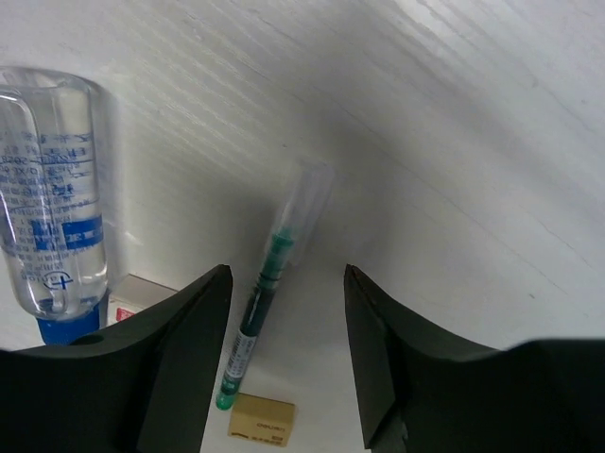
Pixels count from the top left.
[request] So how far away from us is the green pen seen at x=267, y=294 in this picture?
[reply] roughly 15.4 cm
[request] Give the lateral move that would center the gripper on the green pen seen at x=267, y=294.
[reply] left by 0.8 cm
